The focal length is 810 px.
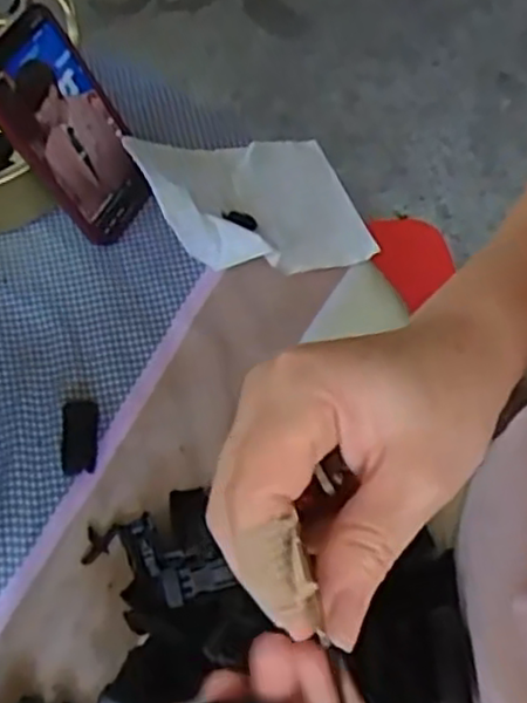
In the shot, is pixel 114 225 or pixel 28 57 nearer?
pixel 28 57

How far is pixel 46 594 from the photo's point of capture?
1.547ft

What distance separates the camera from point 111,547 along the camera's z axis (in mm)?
477

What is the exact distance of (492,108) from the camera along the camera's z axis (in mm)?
1705

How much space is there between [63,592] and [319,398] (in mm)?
302

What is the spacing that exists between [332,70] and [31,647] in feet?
5.13

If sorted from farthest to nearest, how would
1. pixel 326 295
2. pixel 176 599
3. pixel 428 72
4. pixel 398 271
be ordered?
pixel 428 72 → pixel 398 271 → pixel 326 295 → pixel 176 599

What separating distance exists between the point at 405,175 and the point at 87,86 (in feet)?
3.80

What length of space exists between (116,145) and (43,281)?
112mm

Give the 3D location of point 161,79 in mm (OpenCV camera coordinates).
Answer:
(-230, -612, 1765)

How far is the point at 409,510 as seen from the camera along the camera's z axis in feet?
0.76

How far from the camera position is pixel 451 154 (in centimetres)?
162.7

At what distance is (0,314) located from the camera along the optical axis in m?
0.57

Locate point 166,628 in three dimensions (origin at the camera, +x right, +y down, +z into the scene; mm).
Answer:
(-51, 144, 436)

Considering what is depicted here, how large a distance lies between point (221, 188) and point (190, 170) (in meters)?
0.03

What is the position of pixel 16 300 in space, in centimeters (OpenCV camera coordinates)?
(-17.7, -3.7, 57.5)

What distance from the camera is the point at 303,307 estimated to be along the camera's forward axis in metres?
0.55

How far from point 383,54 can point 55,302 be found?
1.43 m

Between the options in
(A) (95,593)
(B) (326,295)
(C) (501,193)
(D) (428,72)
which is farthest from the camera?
(D) (428,72)

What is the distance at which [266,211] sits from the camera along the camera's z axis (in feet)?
1.93

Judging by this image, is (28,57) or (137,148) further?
(137,148)

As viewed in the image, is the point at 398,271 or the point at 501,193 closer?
the point at 398,271

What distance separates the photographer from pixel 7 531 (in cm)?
49.3
